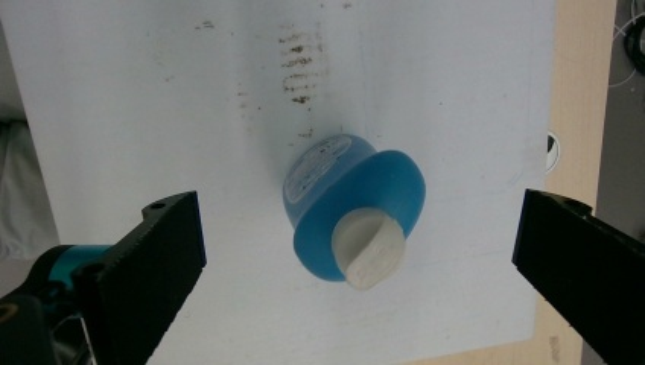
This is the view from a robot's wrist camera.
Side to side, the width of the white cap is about 32mm.
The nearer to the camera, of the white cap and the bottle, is the white cap.
